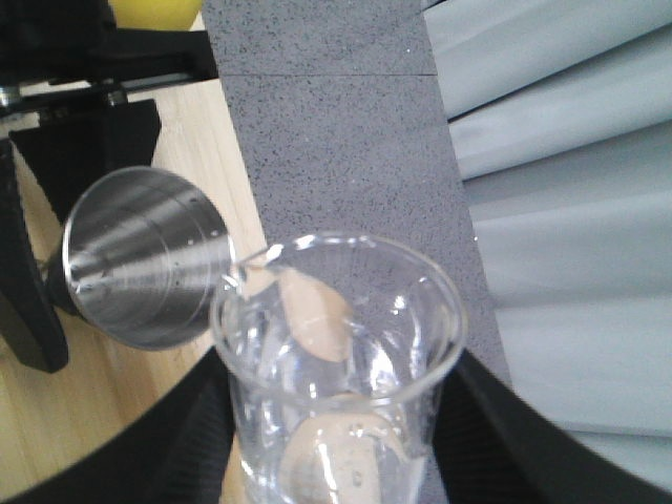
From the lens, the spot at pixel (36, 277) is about 13.8 centimeters away.
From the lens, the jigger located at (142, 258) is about 15.1 centimeters away.
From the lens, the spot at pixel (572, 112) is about 48.9 centimeters away.
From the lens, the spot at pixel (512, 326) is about 59.9 centimeters away.
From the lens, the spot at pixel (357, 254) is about 12.3 centimeters away.
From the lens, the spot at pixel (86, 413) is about 23.8 centimeters away.
